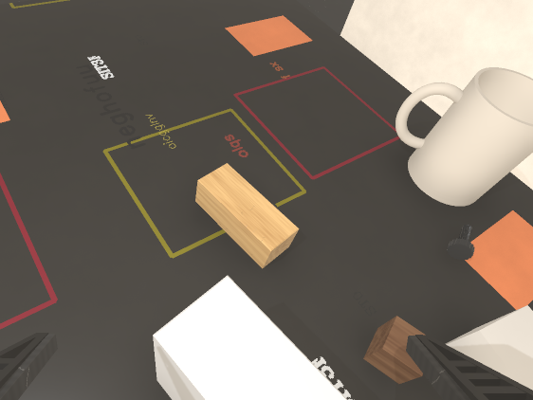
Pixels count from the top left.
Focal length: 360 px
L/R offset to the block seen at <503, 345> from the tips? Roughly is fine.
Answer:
17 centimetres right.
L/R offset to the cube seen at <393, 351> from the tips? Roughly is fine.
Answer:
10 centimetres right.
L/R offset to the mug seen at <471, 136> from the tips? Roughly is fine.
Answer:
19 centimetres right.
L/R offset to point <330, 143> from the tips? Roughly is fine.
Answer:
10 centimetres right.
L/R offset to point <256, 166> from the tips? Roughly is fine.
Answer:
2 centimetres right.
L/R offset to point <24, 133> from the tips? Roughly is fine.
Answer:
18 centimetres left.
